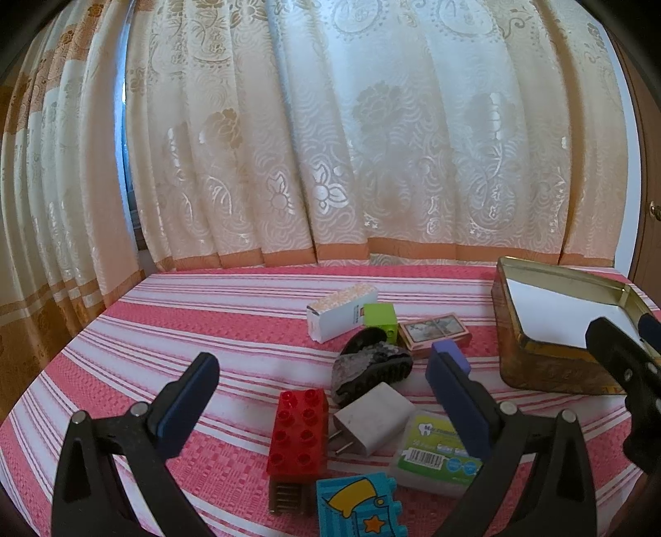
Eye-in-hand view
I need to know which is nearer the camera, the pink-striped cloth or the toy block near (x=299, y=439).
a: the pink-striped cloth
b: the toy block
b
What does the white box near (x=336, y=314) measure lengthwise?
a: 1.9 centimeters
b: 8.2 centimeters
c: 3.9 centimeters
b
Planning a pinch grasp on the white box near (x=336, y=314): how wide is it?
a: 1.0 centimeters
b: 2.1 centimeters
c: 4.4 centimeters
c
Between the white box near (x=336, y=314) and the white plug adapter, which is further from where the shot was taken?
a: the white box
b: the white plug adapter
a
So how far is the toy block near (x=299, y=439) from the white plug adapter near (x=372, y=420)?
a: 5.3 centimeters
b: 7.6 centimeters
a
